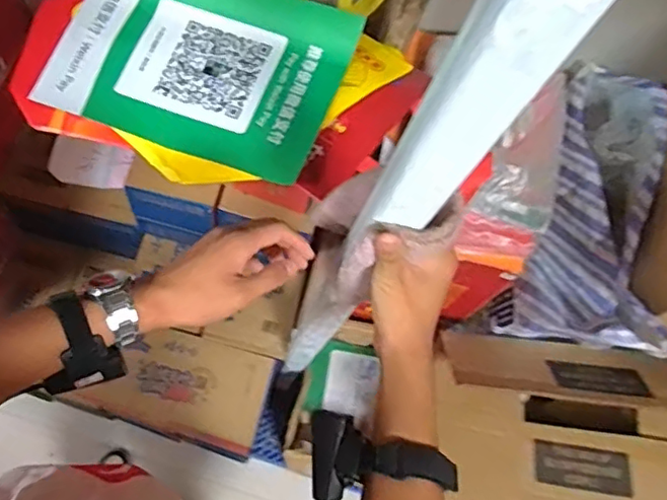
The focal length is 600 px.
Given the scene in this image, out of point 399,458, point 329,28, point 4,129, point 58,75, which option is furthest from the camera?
point 4,129

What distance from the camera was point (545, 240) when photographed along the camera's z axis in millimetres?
1117

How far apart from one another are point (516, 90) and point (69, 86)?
71.1cm

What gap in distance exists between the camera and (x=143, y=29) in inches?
33.69

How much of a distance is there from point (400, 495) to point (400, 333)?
122mm

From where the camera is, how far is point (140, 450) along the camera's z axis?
174.0cm

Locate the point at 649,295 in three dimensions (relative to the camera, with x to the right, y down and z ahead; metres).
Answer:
(0.413, 0.060, 0.922)

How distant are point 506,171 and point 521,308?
0.746 ft

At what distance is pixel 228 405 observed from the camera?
1.137m

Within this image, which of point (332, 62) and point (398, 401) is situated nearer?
point (398, 401)

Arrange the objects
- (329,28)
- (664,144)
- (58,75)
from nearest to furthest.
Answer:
(58,75)
(329,28)
(664,144)

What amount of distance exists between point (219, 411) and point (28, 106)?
0.651m

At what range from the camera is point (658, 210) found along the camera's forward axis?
955mm

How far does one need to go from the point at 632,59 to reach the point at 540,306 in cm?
41.0

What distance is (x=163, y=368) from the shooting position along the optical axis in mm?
1114

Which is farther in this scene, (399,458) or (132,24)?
(132,24)

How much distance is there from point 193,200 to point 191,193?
1.4 cm

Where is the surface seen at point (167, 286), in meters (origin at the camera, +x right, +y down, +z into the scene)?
(-0.138, 0.030, 0.473)

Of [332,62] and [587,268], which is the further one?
[587,268]

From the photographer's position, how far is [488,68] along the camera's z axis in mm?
296

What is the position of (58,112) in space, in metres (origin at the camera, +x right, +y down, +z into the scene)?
(-0.411, -0.206, 0.823)

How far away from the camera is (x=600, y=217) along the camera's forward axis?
41.10 inches

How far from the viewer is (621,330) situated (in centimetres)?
88.4
